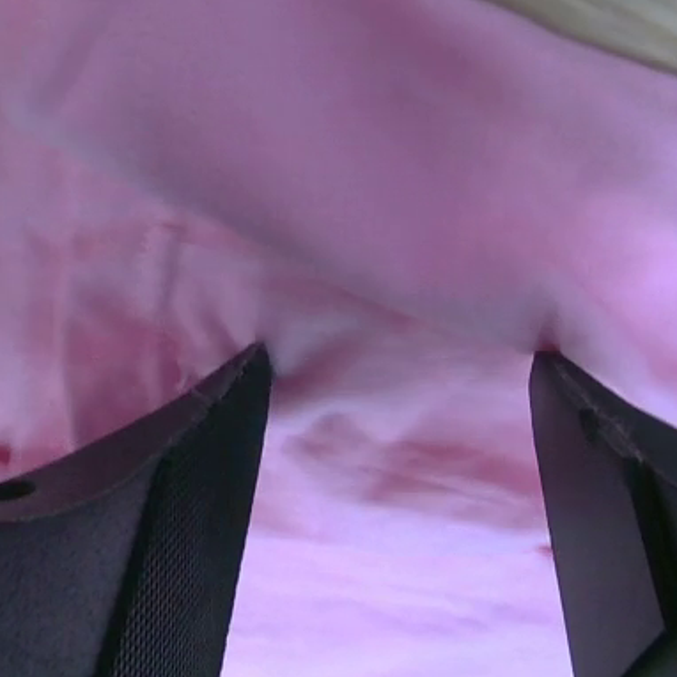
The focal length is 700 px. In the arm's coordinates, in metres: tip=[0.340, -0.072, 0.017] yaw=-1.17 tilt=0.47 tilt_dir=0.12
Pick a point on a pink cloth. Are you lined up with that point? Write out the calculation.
Pink cloth: at (234, 130)
Going straight down, the gripper lands at: (400, 345)
Gap right in the image ≈ -0.031 m
Gap up in the image ≈ 0.049 m
Image right, in the arm's axes = (cos(yaw), sin(yaw)) = (cos(-1.17), sin(-1.17)) = (0.390, -0.921)
Image up, in the arm's axes = (-sin(yaw), cos(yaw)) = (0.921, 0.390)
Move = gap right * image right + gap up * image up = -0.031 * (0.390, -0.921) + 0.049 * (0.921, 0.390) = (0.033, 0.048) m
Goal = tip + move = (0.340, -0.072) + (0.033, 0.048) = (0.373, -0.024) m
Distance to move = sqrt(0.033^2 + 0.048^2) = 0.058 m
Lined up (within 0.02 m)? 0.058 >= 0.02, so no
